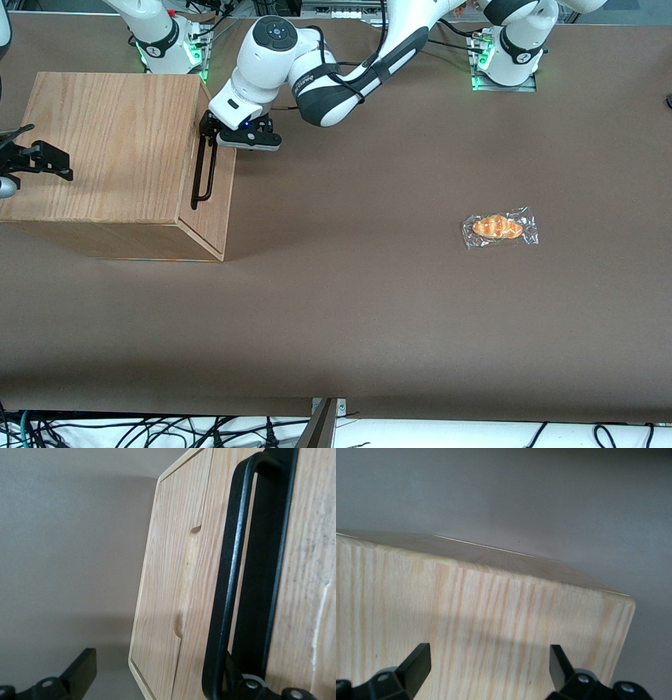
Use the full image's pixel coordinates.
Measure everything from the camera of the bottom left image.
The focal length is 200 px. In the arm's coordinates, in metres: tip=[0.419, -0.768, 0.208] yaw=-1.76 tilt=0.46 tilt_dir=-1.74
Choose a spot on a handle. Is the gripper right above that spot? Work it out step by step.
Handle: pixel (231, 585)
Going straight down, the gripper lands at: (108, 592)
Error right in the image ≈ 0.028 m
Error up in the image ≈ 0.053 m
Image right, in the arm's axes = (cos(yaw), sin(yaw)) = (cos(-1.76), sin(-1.76)) = (-0.188, -0.982)
Image up, in the arm's axes = (-sin(yaw), cos(yaw)) = (0.982, -0.188)
Move = error right × image right + error up × image up = 0.028 × (-0.188, -0.982) + 0.053 × (0.982, -0.188) = (0.047, -0.037) m
Goal = tip + move = (0.419, -0.768) + (0.047, -0.037) = (0.466, -0.805) m
Length of the move = √(0.047² + (-0.037)²) = 0.060 m
Lined up (within 0.02 m)? 0.060 ≥ 0.02, so no
